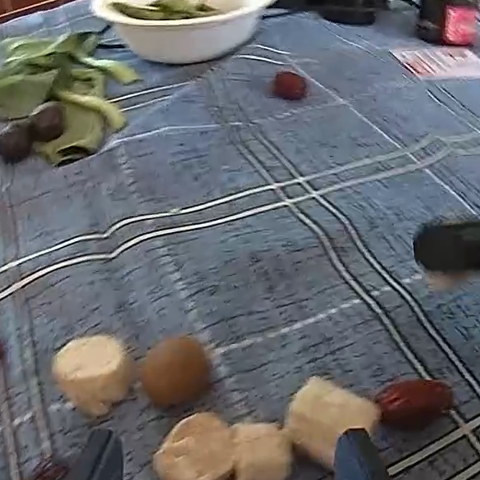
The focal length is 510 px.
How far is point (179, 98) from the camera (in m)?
0.313
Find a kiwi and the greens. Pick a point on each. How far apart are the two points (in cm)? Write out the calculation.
Kiwi: pixel (176, 372), depth ≈ 17.2 cm
Greens: pixel (52, 83), depth ≈ 32.7 cm
Difference in the image plane ≈ 21.9 cm
Depth difference = 32.7 - 17.2 = 15.5 cm
Distance = sqrt(difference in the image plane^2 + depth difference^2) = sqrt(21.9^2 + 15.5^2) = 26.8 cm
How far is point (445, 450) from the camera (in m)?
0.161
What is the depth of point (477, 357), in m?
0.183
